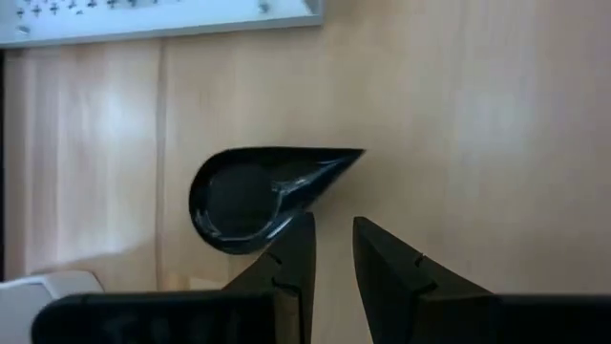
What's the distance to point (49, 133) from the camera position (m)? 0.198 m.
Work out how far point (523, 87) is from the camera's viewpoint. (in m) 0.119 m.
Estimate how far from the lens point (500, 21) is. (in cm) 12.0 cm.
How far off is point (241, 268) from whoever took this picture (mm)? 161 mm.
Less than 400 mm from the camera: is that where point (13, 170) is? Yes.
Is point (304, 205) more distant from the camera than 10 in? No.
